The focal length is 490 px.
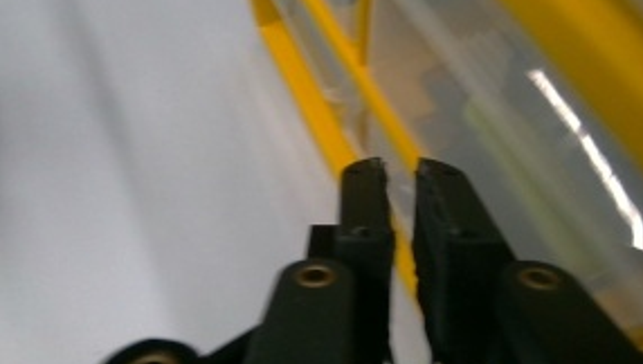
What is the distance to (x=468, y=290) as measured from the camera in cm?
7.8

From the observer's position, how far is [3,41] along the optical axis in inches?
13.84

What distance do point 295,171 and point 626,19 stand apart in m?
0.24

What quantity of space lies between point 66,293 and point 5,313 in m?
0.03

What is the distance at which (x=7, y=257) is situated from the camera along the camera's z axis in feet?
0.95

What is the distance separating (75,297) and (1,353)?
4.3cm

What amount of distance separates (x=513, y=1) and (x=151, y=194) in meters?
0.26

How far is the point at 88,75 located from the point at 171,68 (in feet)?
0.18

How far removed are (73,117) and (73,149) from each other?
0.077 feet

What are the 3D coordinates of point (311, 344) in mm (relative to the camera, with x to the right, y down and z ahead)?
(-1, 20, 60)

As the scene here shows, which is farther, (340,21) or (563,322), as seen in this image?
(340,21)

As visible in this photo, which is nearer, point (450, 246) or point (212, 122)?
point (450, 246)

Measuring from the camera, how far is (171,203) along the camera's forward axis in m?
0.30

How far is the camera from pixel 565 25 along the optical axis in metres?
0.07

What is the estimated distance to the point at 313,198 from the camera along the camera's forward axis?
0.968 feet

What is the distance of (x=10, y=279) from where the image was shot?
0.935 feet

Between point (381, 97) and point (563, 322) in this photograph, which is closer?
point (563, 322)

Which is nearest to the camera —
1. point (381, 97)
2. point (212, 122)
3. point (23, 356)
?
point (381, 97)

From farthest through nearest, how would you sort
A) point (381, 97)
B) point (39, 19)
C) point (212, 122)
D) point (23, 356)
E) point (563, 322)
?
1. point (39, 19)
2. point (212, 122)
3. point (23, 356)
4. point (381, 97)
5. point (563, 322)

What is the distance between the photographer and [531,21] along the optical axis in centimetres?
8.1

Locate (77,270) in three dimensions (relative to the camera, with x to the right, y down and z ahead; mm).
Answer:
(-136, 50, 285)

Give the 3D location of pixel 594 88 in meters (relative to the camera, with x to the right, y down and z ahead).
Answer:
(0.044, -0.015, 0.075)

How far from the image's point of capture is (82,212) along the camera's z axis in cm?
29.9
